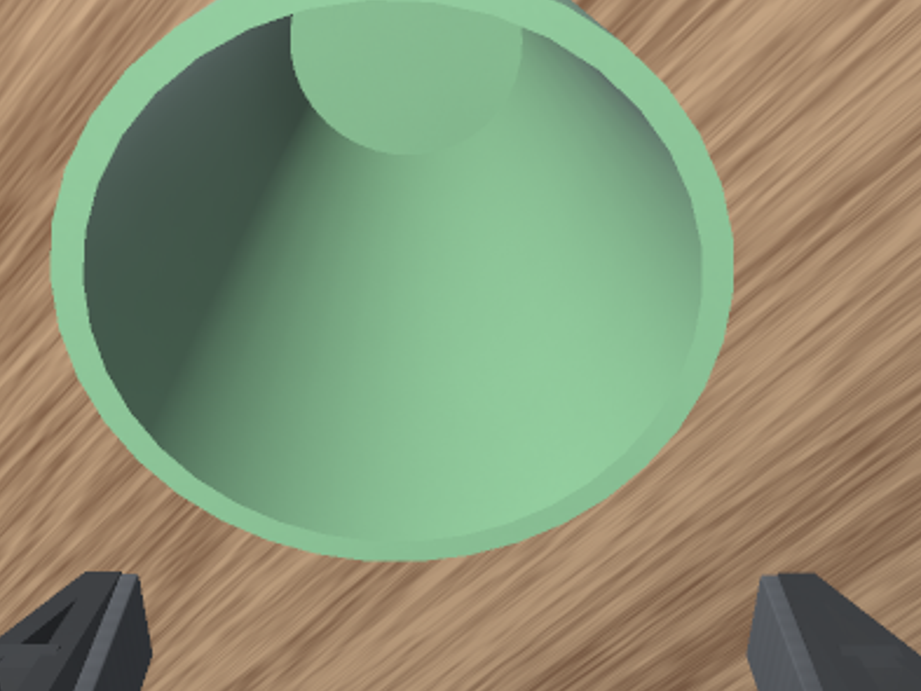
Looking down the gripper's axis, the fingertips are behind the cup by eighty-three millimetres.
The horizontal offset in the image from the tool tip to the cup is nine millimetres to the left.
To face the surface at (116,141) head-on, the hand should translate twenty-nine millimetres to the left and thirty-four millimetres up.
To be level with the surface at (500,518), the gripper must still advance twenty-five millimetres.
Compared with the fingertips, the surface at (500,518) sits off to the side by five millimetres to the right.
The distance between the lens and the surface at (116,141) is ninety-two millimetres.
